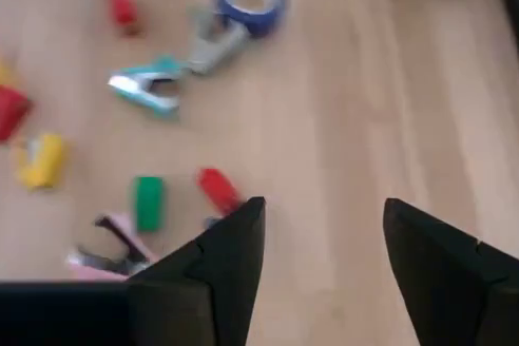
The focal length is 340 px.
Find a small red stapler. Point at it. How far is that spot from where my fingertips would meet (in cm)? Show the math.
Where the fingertips would meet: pixel (329, 213), depth: about 10.9 cm
Small red stapler: pixel (216, 189), depth: about 24.3 cm
Forward = object depth - fingertip depth = 24.3 - 10.9 = 13.4 cm
Right of the fingertips: about -6.7 cm
Down from the fingertips: about 0.6 cm
Straight-line distance = sqrt(forward^2 + right^2 + down^2) = sqrt(13.4^2 + (-6.7)^2 + 0.6^2) = 15.0 cm
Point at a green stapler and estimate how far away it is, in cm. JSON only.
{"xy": [149, 203], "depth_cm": 23.7}
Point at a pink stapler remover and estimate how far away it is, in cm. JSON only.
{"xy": [118, 266], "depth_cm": 23.1}
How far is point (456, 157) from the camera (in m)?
0.317
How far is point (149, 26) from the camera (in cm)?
29.1
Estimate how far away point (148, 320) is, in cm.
3.7
